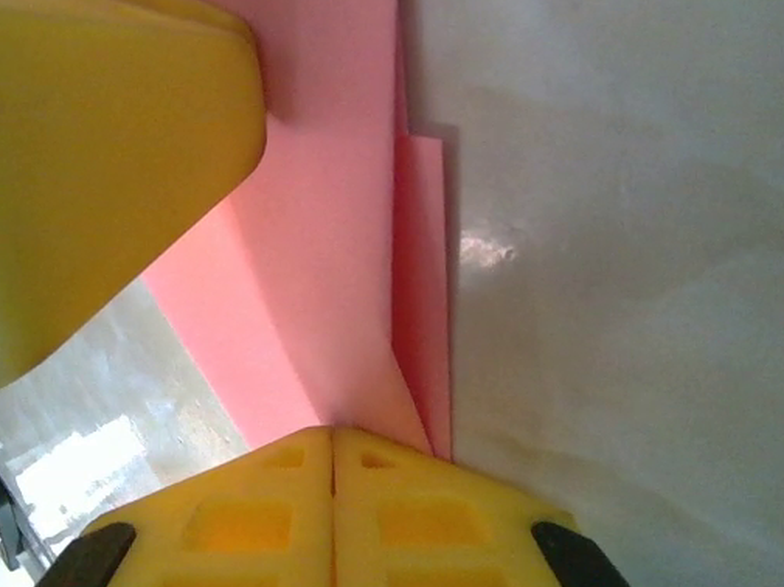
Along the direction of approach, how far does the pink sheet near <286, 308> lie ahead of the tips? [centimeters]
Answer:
Estimated 0.9 cm.
